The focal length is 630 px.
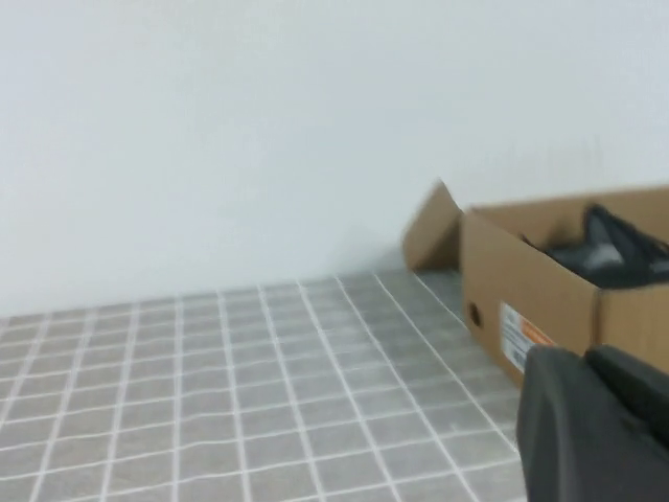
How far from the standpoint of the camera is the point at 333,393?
20.99 inches

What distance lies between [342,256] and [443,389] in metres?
0.252

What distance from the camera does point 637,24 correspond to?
73.0 centimetres

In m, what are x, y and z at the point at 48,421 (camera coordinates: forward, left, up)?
(0.513, 0.227, -0.131)

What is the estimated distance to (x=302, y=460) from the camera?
45.4 centimetres

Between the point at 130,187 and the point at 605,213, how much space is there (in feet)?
1.532

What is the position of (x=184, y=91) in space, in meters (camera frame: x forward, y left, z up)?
(0.644, 0.148, 0.171)

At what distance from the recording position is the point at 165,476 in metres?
0.444

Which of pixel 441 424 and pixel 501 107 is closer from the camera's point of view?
pixel 441 424

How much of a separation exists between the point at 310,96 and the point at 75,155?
24.8cm

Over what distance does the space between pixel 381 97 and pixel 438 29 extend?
93 millimetres

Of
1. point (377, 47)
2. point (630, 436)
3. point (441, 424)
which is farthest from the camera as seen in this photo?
point (377, 47)

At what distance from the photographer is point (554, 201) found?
0.599m

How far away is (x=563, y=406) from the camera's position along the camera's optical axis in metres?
0.090

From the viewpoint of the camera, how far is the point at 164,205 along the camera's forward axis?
2.223 feet

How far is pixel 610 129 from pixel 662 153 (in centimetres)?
8.4

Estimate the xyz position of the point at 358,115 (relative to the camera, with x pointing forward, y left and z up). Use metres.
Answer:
(0.692, -0.030, 0.158)

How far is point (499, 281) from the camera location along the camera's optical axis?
0.529 meters

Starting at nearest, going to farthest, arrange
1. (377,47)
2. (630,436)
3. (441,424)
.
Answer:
(630,436)
(441,424)
(377,47)

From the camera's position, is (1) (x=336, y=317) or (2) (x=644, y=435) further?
(1) (x=336, y=317)

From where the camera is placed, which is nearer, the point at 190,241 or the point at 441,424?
the point at 441,424

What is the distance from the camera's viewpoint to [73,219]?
66.2cm

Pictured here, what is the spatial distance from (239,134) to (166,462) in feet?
1.154
